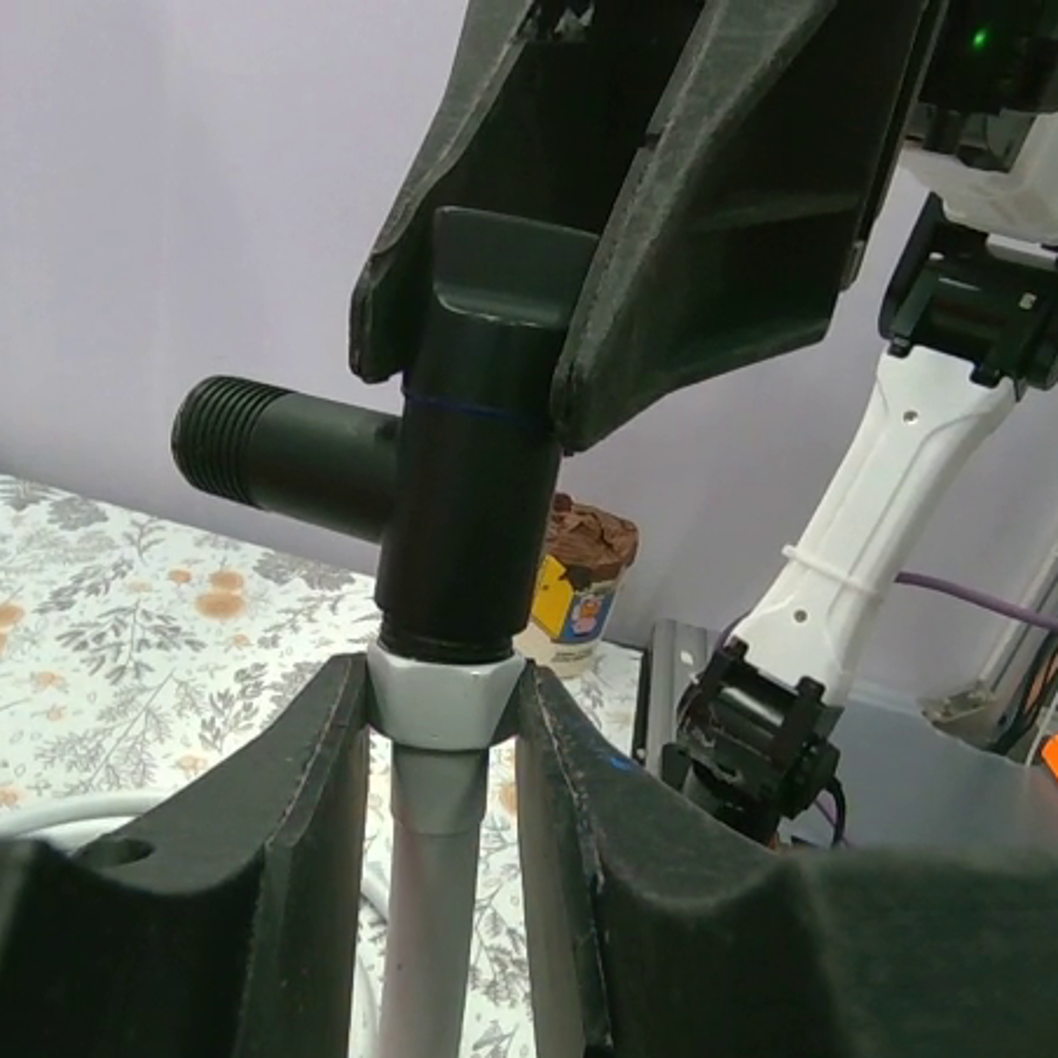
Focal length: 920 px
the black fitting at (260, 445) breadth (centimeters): 2
